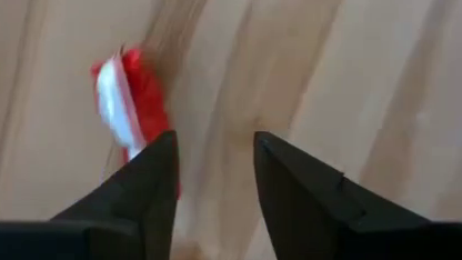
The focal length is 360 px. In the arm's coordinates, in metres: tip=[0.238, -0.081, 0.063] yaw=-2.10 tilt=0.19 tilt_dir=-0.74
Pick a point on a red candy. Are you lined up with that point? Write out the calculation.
Red candy: at (131, 112)
Where the gripper would land: (199, 98)
Error right in the picture ≈ -0.032 m
Error up in the picture ≈ -0.001 m
Picture right, in the arm's axes = (cos(yaw), sin(yaw)) = (cos(-2.10), sin(-2.10)) = (-0.505, -0.863)
Picture up, in the arm's axes = (-sin(yaw), cos(yaw)) = (0.863, -0.505)
Move = error right × picture right + error up × picture up = -0.032 × (-0.505, -0.863) + (-0.001) × (0.863, -0.505) = (0.015, 0.028) m
Target = tip + move = (0.238, -0.081) + (0.015, 0.028) = (0.253, -0.053) m
Length of the move = √(0.015² + 0.028²) = 0.032 m
Lined up (within 0.02 m)? 0.032 ≥ 0.02, so no
